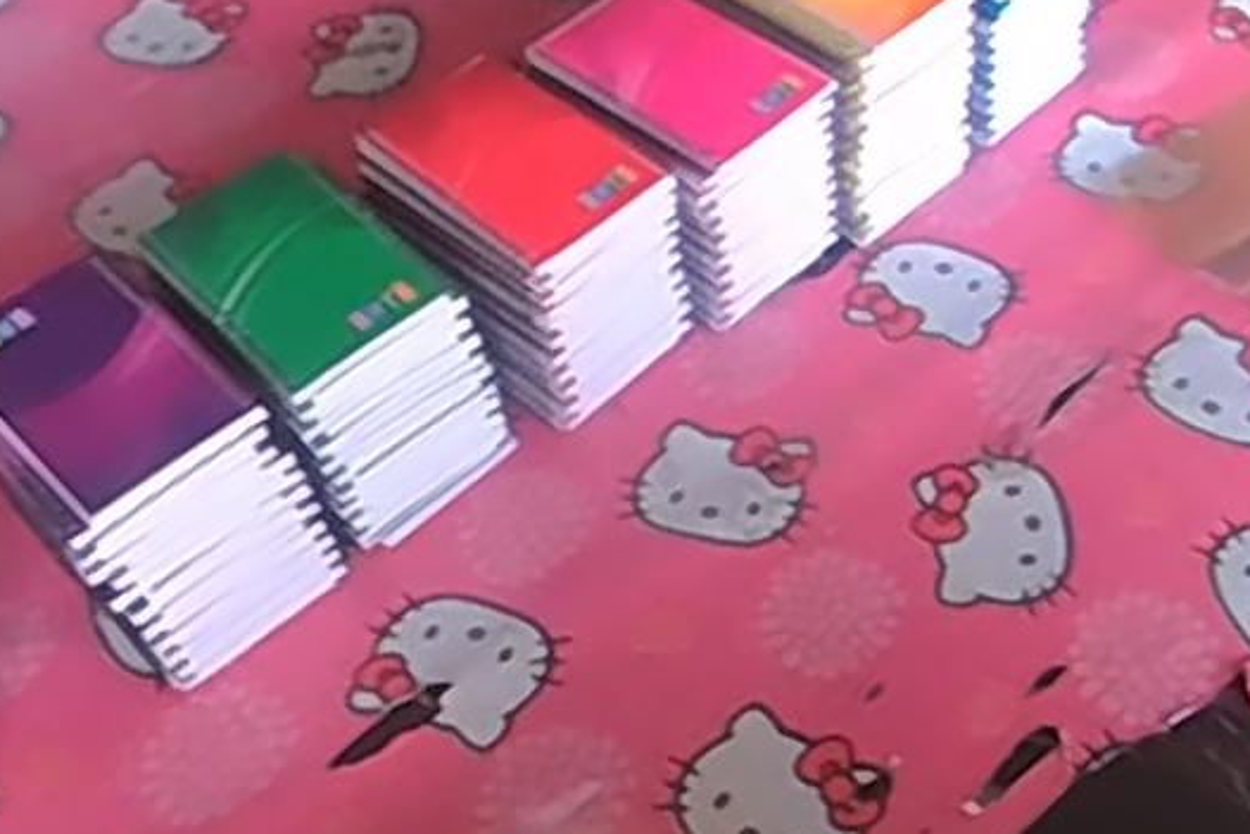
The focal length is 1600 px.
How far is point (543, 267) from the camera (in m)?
0.74
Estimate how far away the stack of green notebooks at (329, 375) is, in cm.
74.9
